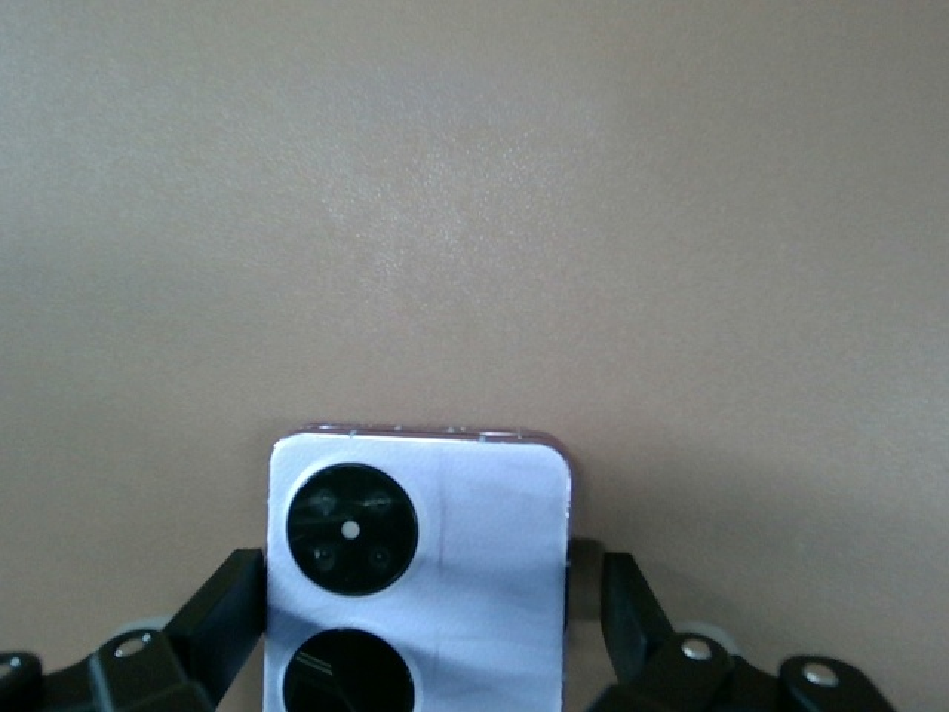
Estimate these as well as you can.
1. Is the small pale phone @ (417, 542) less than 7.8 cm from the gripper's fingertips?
yes
